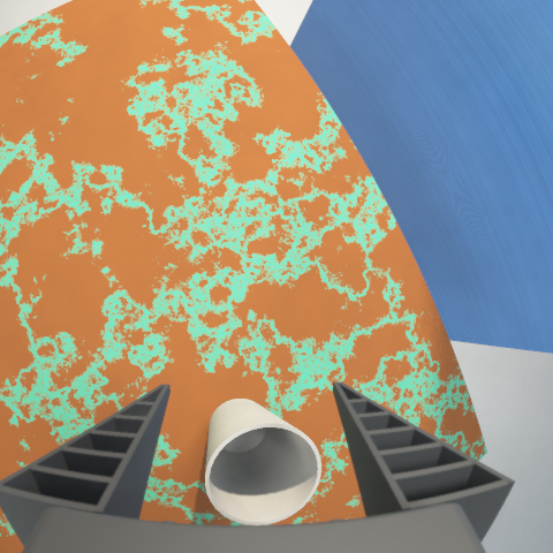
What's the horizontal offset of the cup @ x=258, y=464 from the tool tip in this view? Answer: For the cup @ x=258, y=464: 9 millimetres right.
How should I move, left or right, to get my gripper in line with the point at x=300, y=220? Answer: Right, that's it.
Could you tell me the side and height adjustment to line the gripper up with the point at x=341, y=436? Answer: Move the gripper 99 millimetres right and 173 millimetres down.
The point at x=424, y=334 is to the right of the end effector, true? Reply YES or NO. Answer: YES
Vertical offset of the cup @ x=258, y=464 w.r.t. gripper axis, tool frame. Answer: Nudge it 163 millimetres down.
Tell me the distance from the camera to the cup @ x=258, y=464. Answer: Approximately 313 millimetres.
